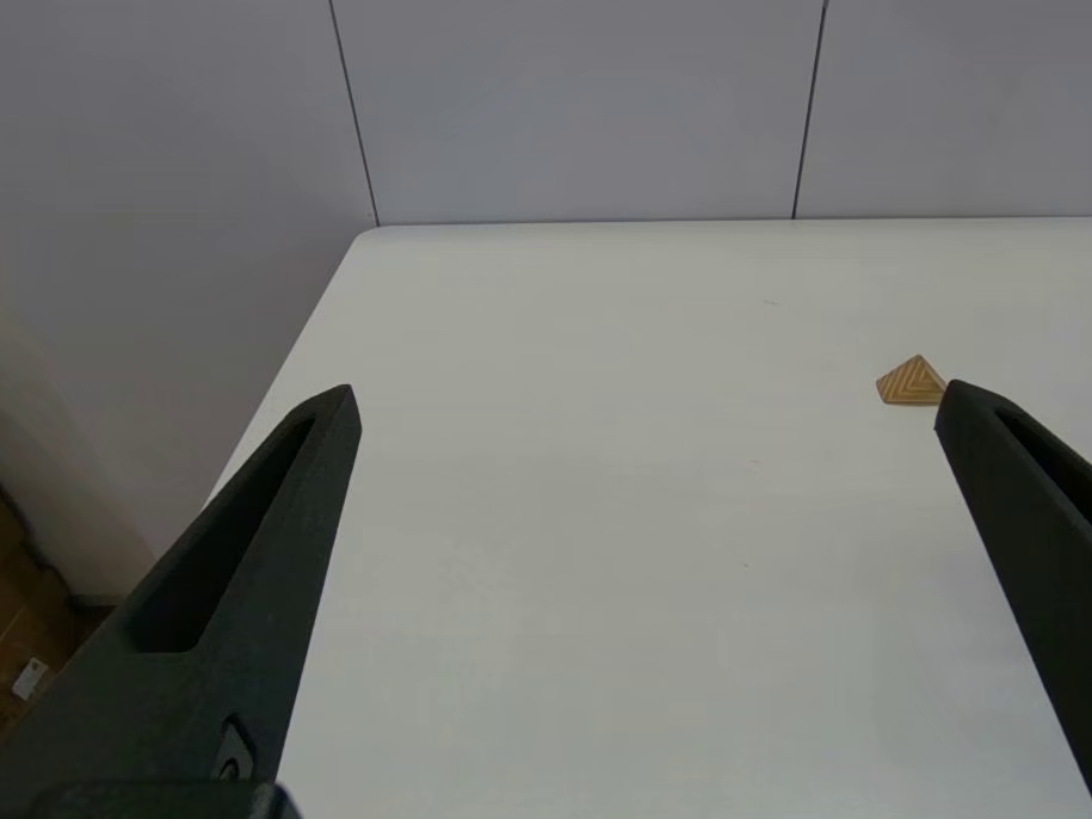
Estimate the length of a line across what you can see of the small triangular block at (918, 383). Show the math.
True span ~ 3.9 cm
Edge pixels: (887, 404), (937, 372)
Apparent span = sqrt((937 - 887)**2 + (404 - 372)**2) = 59 px
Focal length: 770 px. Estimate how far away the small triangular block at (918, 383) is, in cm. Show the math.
Depth = focal length * true span / apparent span = 770 * 3.9 / 59 = 50.9 cm
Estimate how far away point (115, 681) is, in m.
0.067
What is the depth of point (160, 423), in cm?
92.8
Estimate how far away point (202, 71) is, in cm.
65.5
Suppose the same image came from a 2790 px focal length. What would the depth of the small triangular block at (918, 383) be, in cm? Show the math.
Depth = focal length * true span / apparent span = 2790 * 3.9 / 59 = 184.4 cm
